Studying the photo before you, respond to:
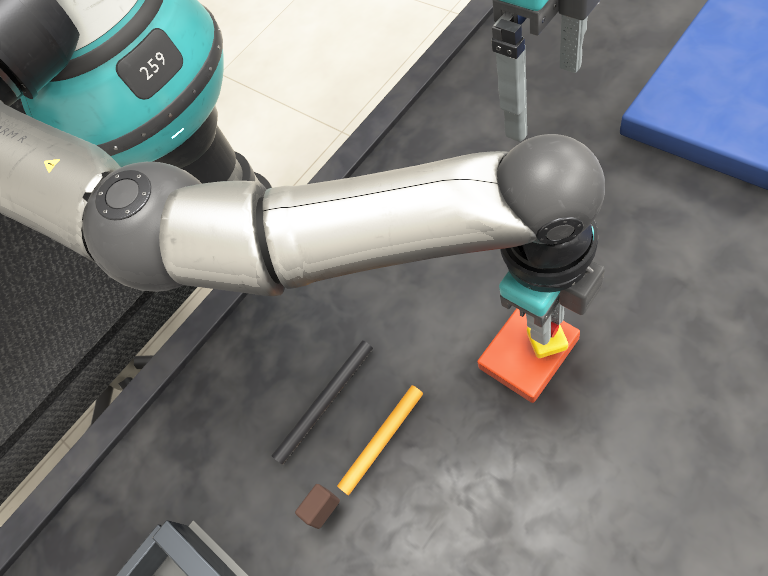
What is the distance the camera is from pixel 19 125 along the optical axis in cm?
44.6

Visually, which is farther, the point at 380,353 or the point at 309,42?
the point at 309,42

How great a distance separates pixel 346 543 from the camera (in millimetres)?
611

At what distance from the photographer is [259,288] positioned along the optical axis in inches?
15.44

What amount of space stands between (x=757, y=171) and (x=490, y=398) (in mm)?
387

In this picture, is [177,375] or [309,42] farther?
[309,42]

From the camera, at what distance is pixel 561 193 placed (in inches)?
14.19

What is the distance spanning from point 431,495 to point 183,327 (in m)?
0.369

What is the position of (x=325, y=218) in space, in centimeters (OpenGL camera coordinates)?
(-3.6, 4.3, -37.5)

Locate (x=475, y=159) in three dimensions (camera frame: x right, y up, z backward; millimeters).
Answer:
(58, 81, -387)

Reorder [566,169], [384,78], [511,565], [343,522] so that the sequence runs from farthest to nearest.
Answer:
1. [384,78]
2. [343,522]
3. [511,565]
4. [566,169]

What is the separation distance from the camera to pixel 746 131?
0.690 m

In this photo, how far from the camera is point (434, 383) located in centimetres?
66.9

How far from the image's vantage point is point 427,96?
869mm

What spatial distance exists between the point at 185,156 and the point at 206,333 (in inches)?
8.52

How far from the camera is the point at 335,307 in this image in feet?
2.430

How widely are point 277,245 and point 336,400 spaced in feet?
1.128

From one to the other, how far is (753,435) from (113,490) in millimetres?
671

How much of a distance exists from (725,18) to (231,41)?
1901mm

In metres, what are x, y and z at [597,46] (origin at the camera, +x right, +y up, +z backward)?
(0.294, 0.333, -0.843)

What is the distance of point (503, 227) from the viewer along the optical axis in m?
0.373

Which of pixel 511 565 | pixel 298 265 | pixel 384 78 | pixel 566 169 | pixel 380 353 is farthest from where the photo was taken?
pixel 384 78

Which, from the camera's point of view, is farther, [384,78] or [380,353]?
[384,78]
